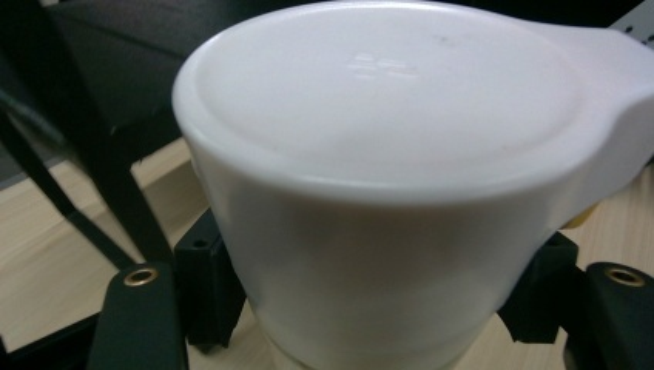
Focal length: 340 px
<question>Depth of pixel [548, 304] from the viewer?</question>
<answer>About 7.5 centimetres.</answer>
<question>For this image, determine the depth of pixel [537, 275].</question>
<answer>About 7.4 centimetres.</answer>
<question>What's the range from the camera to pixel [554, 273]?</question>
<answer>About 7.4 centimetres.</answer>
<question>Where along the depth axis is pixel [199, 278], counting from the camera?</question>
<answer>About 7.4 centimetres.</answer>
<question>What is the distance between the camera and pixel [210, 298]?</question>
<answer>About 7.4 centimetres.</answer>
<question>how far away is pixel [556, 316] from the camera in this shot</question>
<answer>About 7.5 centimetres.</answer>
